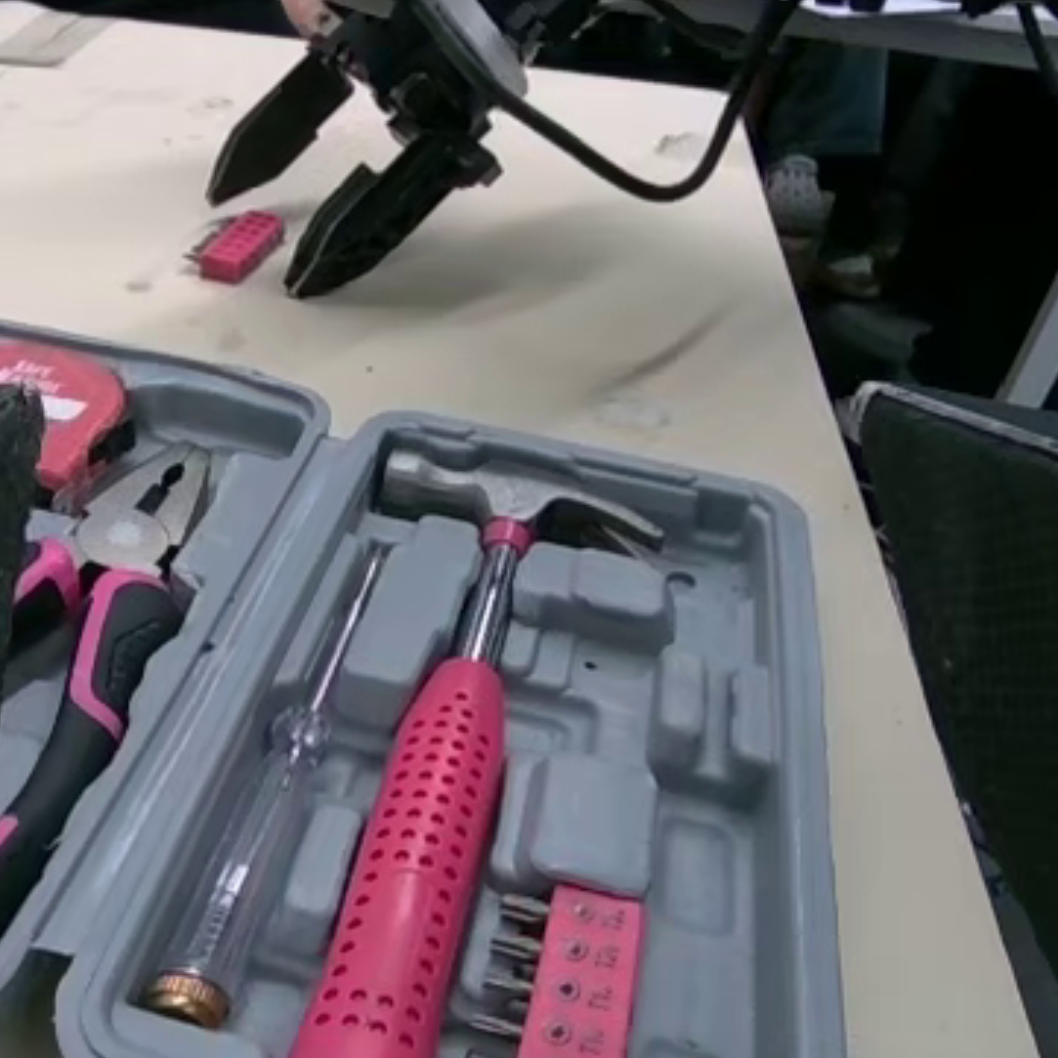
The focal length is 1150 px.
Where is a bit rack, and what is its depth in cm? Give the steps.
Position in the image: (555, 977)
Endpoints: (484, 982), (631, 1004)
Span in the image = √((631 − 484)² + (1004 − 982)²) = 149 px
True span ≈ 2.4 cm
Distance = focal length × true span ÷ span in the image = 1150 × 2.4 ÷ 149 = 18.5 cm
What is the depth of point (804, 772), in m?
0.22
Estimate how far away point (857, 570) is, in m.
0.31
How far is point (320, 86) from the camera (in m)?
0.44
